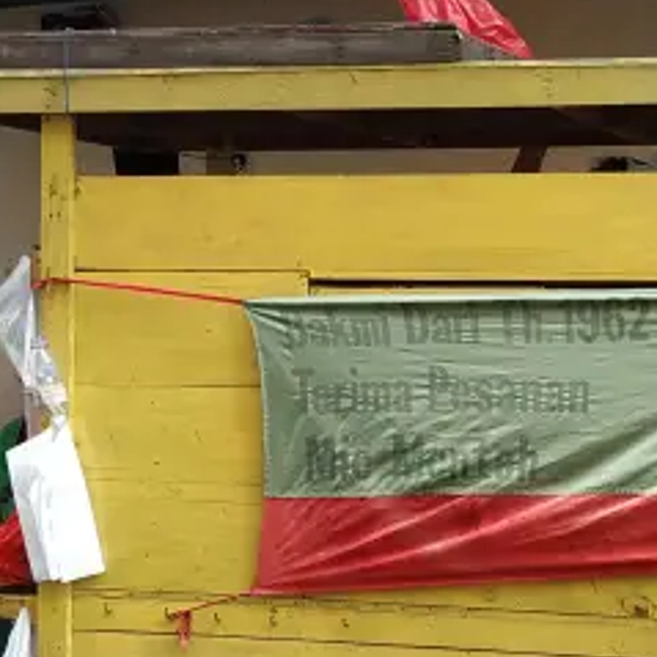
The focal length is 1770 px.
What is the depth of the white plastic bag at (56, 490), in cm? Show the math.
Edge pixels: (38, 434), (73, 582)
True span ~ 35.8 cm
Apparent span = sqrt((73 - 38)**2 + (582 - 434)**2) = 152 px
Depth = focal length * true span / apparent span = 1770 * 35.8 / 152 = 416.9 cm
